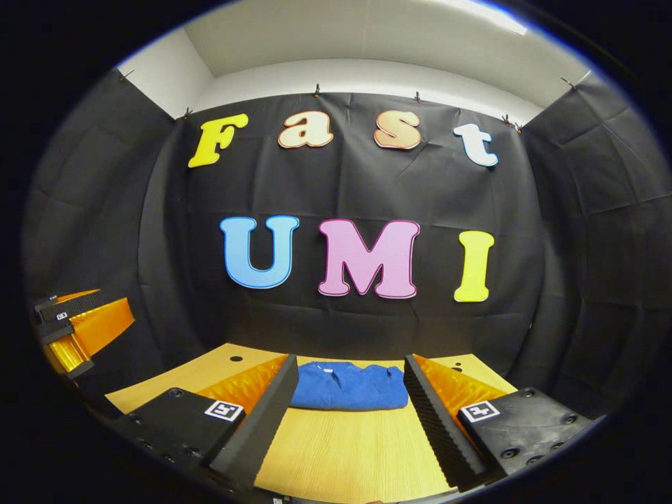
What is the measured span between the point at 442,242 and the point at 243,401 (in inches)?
33.15

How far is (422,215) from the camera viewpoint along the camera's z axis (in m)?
0.792

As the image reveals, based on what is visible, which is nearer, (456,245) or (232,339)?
(456,245)

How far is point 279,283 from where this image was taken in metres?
0.841

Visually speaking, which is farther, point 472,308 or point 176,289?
point 176,289

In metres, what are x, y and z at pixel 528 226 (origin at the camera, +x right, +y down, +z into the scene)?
(0.872, -0.142, 0.736)

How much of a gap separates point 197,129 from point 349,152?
855 mm

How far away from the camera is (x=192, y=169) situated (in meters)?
0.863

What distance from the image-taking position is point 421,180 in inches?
31.32

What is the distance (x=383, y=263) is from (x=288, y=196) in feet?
1.520

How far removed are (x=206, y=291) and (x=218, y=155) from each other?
70.6 centimetres

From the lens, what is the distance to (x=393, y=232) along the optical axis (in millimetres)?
793

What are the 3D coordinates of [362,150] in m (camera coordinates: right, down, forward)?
(0.104, -0.467, 0.815)

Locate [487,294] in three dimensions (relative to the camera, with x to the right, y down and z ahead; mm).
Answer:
(624, 195, 758)

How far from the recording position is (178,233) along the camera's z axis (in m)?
0.862

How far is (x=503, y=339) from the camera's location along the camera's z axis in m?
0.736

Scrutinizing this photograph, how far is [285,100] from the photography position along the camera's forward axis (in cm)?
84.0

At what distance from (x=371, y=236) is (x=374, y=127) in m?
0.548

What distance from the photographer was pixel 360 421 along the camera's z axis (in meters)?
0.407

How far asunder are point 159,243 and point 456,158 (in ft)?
4.568
